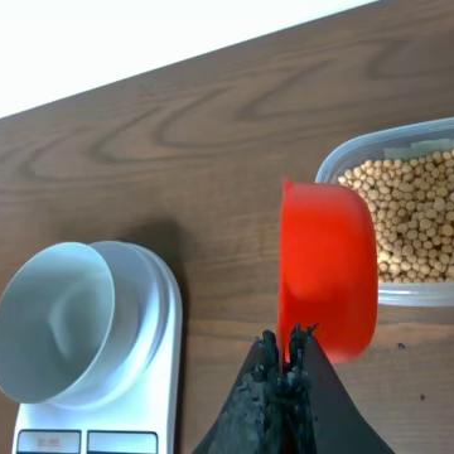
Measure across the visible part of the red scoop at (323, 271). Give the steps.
Physical span ≈ 2.8 cm
Edge pixels: (280, 271), (378, 273)
Span in pixels = √((378 − 280)² + (273 − 271)²) = 98 px
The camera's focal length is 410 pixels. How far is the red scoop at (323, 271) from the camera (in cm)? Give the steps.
Depth = focal length × physical span / span in pixels = 410 × 2.8 / 98 = 11.7 cm
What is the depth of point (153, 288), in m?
0.337
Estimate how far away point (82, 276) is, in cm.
35.1
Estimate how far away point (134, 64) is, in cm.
49.4
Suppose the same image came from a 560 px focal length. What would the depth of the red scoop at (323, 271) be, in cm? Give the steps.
Depth = focal length × physical span / span in pixels = 560 × 2.8 / 98 = 16.0 cm
